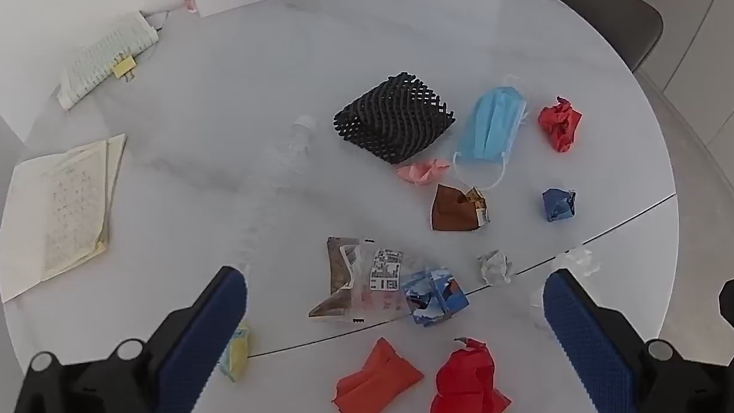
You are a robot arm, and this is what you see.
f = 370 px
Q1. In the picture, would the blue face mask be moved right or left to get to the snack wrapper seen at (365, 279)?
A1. Left.

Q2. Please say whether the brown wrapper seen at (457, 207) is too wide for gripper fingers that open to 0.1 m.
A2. No.

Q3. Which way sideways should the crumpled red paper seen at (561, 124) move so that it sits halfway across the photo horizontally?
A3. Left.

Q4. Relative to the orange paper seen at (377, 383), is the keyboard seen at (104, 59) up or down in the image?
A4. Up.

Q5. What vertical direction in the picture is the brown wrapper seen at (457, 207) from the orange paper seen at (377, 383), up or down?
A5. Up.

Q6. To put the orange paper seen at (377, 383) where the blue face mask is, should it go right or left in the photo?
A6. Right.

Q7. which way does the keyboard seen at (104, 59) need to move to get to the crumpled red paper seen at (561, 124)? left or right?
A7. Right.

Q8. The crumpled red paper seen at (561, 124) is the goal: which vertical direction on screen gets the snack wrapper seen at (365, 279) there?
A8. Up.

